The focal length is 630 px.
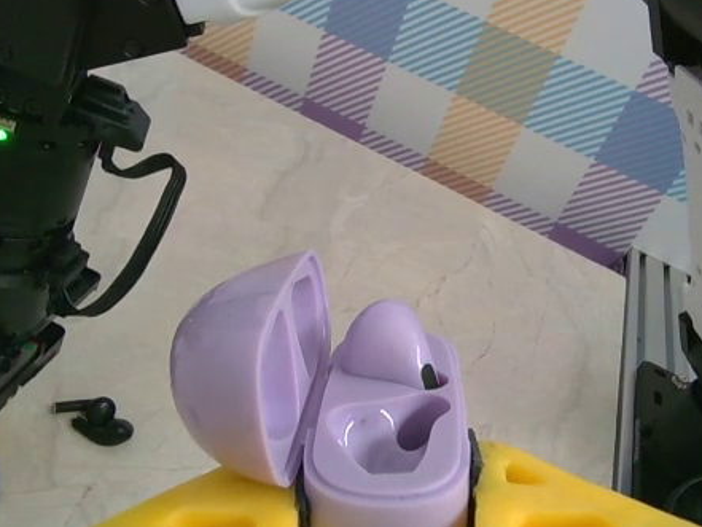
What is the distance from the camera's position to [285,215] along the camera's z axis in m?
0.563

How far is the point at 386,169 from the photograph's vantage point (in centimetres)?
68.5

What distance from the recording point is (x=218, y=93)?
703 mm

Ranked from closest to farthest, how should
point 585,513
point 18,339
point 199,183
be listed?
point 585,513 < point 18,339 < point 199,183

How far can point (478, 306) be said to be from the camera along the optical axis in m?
0.544

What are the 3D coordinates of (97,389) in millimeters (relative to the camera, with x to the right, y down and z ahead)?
(-147, 73, 373)

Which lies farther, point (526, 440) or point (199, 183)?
point (199, 183)

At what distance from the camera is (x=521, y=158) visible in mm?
724

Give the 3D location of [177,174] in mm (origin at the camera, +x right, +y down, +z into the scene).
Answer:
(-68, -35, 249)

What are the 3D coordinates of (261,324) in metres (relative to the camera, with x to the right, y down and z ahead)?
(-0.010, 0.007, 0.071)

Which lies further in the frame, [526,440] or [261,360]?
[526,440]

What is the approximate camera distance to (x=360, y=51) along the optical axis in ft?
2.437

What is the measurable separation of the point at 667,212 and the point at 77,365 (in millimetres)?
616

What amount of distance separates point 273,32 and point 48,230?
59.8 centimetres

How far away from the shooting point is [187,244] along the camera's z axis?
1.619 feet

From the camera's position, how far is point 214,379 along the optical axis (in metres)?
0.070

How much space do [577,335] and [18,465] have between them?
1.441 feet

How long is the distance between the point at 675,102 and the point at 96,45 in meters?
0.246

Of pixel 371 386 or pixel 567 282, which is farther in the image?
pixel 567 282

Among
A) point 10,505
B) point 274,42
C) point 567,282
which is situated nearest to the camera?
point 10,505

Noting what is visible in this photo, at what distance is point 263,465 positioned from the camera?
7.0 cm

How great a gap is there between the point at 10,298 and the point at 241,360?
0.221 metres
